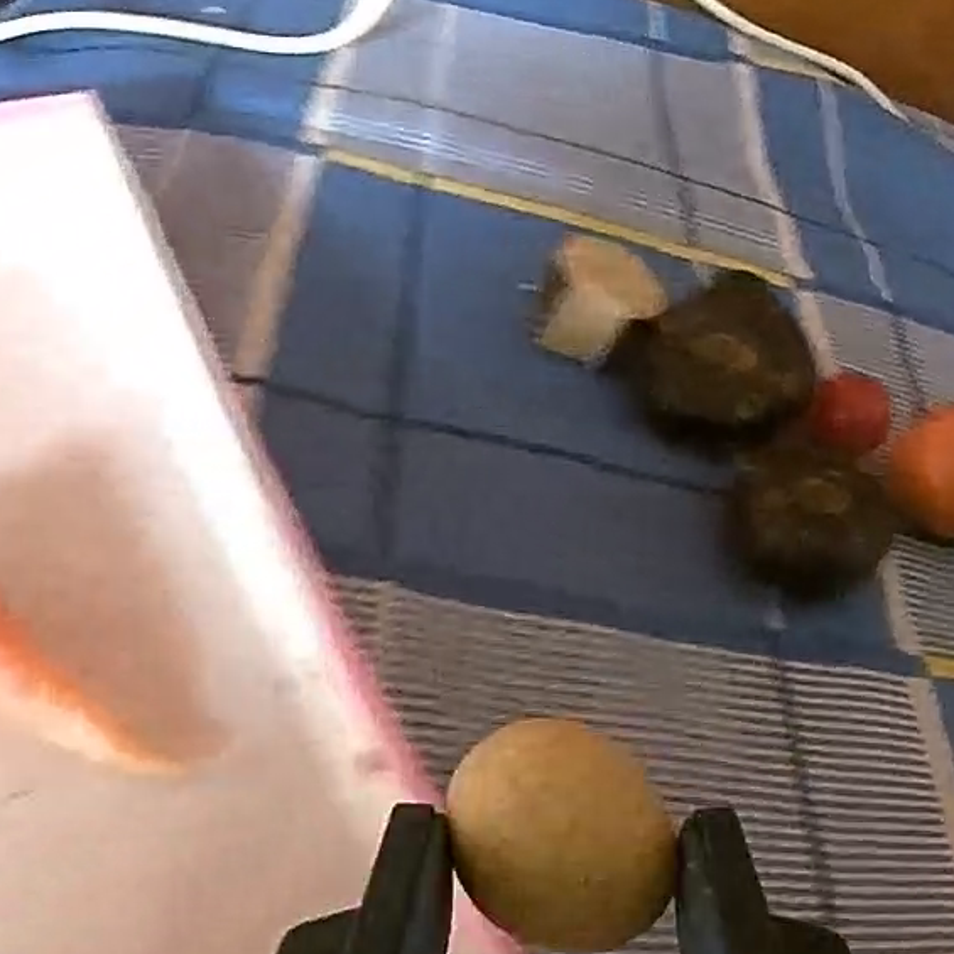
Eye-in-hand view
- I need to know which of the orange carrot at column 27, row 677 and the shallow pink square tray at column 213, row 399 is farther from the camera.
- The shallow pink square tray is the more distant one.
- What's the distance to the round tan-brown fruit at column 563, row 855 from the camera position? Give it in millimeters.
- About 111 mm from the camera.
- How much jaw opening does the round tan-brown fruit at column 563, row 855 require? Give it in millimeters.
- Maybe 26 mm.
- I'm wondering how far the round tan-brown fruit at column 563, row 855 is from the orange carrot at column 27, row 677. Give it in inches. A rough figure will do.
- Just about 4 in.
